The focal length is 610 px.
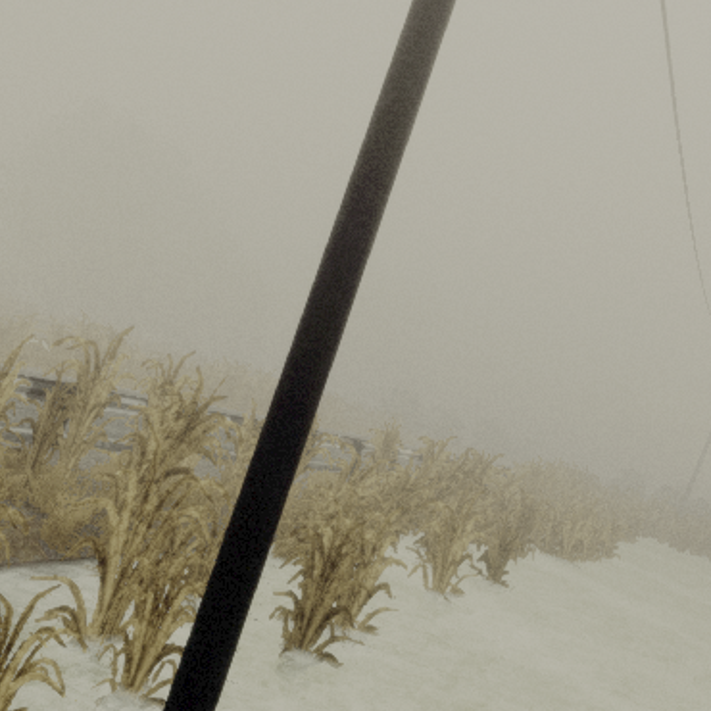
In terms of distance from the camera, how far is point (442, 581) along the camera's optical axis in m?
8.58

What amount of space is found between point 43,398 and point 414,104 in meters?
7.68

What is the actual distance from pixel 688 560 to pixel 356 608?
23735 mm

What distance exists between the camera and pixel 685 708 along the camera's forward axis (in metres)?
8.37

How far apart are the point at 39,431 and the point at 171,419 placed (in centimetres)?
156

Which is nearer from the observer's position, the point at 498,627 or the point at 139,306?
the point at 498,627

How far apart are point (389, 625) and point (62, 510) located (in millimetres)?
4596

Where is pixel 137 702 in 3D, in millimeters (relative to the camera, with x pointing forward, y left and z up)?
(4259, 1436, -2327)

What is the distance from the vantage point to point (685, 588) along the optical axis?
62.4 ft

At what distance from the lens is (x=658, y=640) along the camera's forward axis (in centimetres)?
1163

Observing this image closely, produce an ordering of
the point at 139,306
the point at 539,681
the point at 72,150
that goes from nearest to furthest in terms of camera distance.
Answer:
the point at 539,681
the point at 72,150
the point at 139,306

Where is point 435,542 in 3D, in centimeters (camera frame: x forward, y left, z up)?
(1011, -136, -313)

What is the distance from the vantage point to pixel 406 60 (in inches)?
149

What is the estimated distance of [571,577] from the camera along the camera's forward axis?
50.7 feet

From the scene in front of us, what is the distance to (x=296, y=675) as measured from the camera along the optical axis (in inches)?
219

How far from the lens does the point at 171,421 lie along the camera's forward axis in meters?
6.70

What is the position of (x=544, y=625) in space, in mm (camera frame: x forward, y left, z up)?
(10496, -3365, -4772)

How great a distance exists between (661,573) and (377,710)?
19.0 metres

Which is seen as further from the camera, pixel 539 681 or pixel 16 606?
pixel 539 681

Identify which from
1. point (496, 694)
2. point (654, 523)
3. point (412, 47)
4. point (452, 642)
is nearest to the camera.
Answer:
point (412, 47)

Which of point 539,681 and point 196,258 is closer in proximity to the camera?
point 539,681

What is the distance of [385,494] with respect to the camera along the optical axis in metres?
10.0
